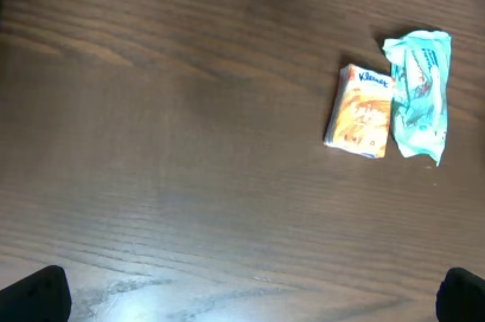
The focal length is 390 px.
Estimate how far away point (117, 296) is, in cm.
32.9
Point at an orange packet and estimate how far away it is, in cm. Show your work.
Location: (359, 122)
Endpoints: (353, 152), (372, 71)
Size in pixels = sqrt((372 - 353)^2 + (152 - 71)^2) = 83 px
Physical size ≈ 7.3 cm
Distance = focal length * physical size / size in pixels = 390 * 7.3 / 83 = 34.3 cm
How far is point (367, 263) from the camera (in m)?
0.362
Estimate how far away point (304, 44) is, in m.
0.364
